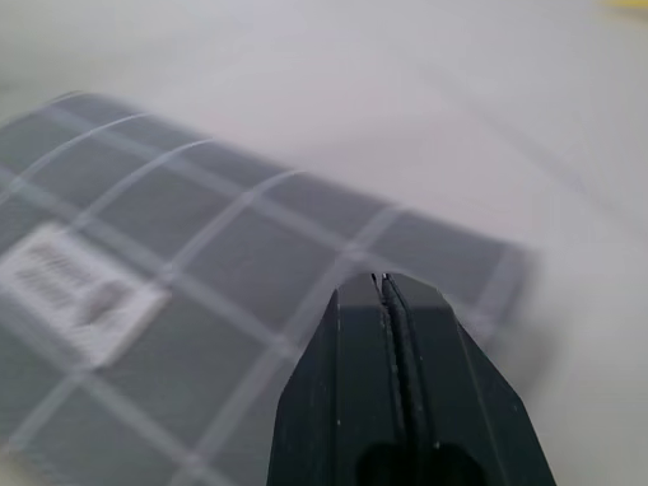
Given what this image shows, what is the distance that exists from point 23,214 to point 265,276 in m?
0.09

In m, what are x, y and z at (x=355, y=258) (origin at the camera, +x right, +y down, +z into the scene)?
(0.010, 0.005, 0.153)

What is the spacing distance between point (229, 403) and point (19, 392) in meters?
0.06

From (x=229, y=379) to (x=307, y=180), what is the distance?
0.08 meters

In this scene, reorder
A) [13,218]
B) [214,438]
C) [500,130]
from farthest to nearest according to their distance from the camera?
[500,130] → [13,218] → [214,438]

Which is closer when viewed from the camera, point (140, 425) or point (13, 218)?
point (140, 425)

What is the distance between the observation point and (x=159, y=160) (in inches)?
7.31

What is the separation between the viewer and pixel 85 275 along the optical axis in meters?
0.15

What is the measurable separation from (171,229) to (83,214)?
0.03 metres

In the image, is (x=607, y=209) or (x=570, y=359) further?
(x=607, y=209)

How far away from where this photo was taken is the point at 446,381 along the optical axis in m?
0.06

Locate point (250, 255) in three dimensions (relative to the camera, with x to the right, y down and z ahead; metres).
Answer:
(-0.022, 0.004, 0.153)

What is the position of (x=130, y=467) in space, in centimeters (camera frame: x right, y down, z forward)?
(-4.5, 5.3, 11.6)

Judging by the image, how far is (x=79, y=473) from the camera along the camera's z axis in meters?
0.12

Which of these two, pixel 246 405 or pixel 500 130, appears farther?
pixel 500 130

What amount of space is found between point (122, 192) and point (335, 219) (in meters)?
0.07

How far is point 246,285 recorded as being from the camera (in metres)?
0.15

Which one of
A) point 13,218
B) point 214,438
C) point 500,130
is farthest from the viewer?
point 500,130

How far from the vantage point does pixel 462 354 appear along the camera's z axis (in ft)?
0.22

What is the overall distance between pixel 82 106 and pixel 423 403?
206 millimetres

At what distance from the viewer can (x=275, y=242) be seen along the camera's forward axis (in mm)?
157

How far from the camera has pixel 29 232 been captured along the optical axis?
162 millimetres

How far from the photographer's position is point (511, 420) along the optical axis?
61 millimetres
